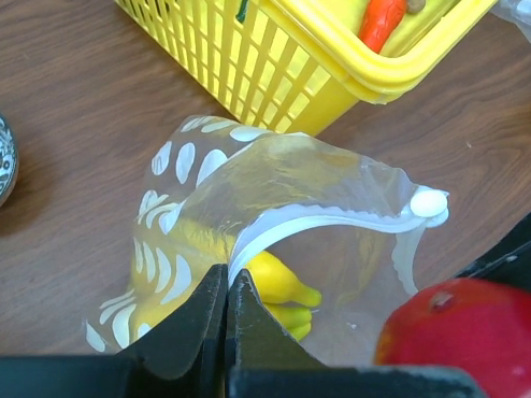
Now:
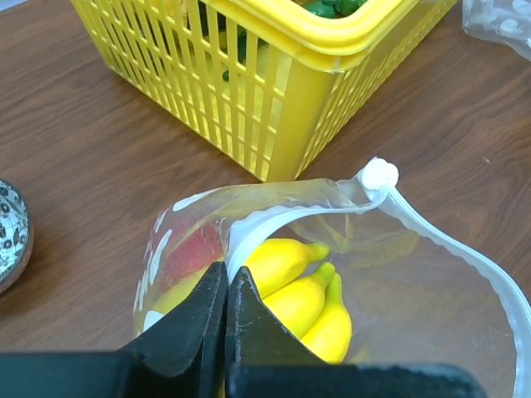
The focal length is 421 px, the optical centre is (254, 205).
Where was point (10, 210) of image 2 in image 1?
out of view
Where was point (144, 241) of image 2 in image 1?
[129, 180]
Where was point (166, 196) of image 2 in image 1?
[154, 136]
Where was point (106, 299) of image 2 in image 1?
[88, 233]
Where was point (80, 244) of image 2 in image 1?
[64, 175]
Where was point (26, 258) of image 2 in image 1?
[11, 188]
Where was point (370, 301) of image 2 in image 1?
[334, 266]
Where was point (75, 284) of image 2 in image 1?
[58, 215]
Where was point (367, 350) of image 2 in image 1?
[323, 309]
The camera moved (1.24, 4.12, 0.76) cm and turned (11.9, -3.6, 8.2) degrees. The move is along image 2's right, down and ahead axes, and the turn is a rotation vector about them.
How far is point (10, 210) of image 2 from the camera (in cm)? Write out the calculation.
Same point in image 1: out of view, so can't triangulate
Depth ≈ 37.1 cm
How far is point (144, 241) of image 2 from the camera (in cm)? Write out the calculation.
Same point in image 1: (129, 180)
Lens distortion: small
Without the rotation = (129, 180) rotated by (-11.9, 3.6, -8.2) degrees = (160, 284)
Parallax in y = 284 - 241 = 43 px
Pixels from centre = 284 - 205 = 79 px
Depth = (focal length · move down - pixels from centre · move ahead) / parallax = (421 · 4.12 - 79 · 0.76) / 43 = (1734.52 - 60.04) / 43 = 1674.48 / 43 = 38.9 cm
